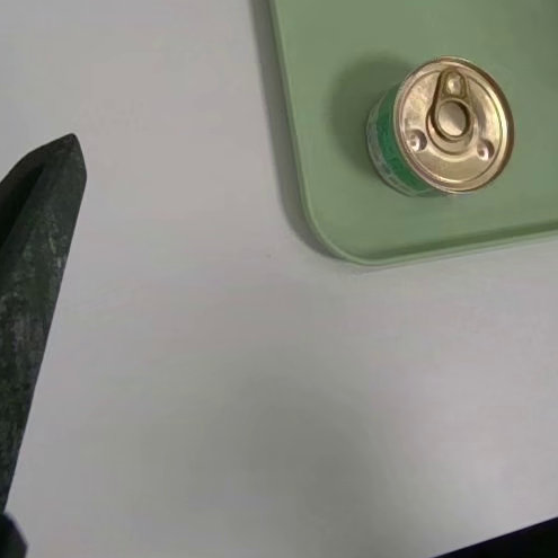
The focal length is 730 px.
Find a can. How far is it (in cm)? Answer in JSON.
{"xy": [441, 127], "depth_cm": 34.1}
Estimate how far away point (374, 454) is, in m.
0.344
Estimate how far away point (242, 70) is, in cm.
35.4
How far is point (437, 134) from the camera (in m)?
0.341
